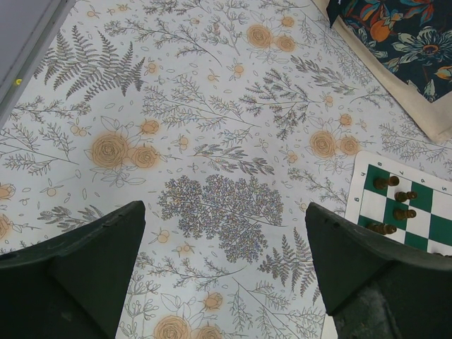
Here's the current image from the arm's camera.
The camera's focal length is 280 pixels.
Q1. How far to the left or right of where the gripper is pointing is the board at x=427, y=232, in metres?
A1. 0.284 to the right

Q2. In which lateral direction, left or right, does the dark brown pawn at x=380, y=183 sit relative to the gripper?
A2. right

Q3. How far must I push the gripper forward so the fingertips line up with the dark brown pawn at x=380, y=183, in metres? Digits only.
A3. 0.153

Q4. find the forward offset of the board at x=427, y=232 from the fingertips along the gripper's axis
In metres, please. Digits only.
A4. 0.104

